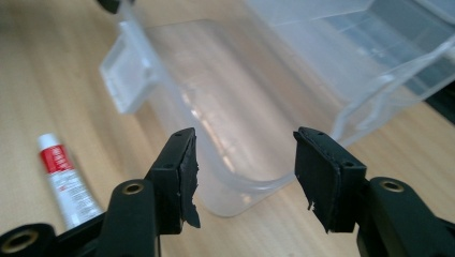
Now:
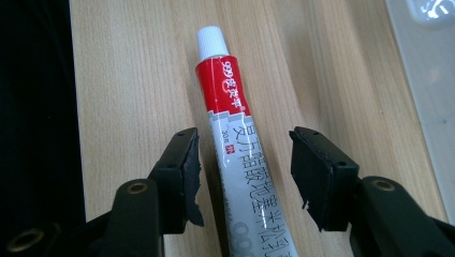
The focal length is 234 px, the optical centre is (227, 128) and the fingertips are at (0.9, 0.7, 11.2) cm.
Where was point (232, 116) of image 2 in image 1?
[62, 172]
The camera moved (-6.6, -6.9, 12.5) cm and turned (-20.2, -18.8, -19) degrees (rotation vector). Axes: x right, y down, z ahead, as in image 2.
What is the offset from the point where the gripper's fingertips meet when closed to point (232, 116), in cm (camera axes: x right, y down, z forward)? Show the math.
In image 1: (62, 172)
Lens distortion: small
With the camera's turn undone = (62, 172) rotated by (20.2, 18.8, 19) degrees = (163, 51)
Disparity in x = 163 - 232 = -69 px
Pixels from centre = 163 - 227 = -64 px
Depth = (focal length * move right - pixels from centre * move ahead) / disparity = (234 * (-6.6) - (-64) * 12.5) / (-69) = (-1544.4 - (-800)) / (-69) = -744.4 / (-69) = 10.8 cm
Right of the camera = (x - centre x) * depth / focal length = (232 - 227) * 10.8 / 234 = 0.2 cm
Down from the camera = (y - centre y) * depth / focal length = (116 - 128) * 10.8 / 234 = -0.6 cm
Offset = (right, down, depth) - fingertips = (0.2, -0.6, 10.8) - (0.9, 0.7, 11.2) = (-0.7, -1.3, -0.4) cm
Between the fingers? maybe
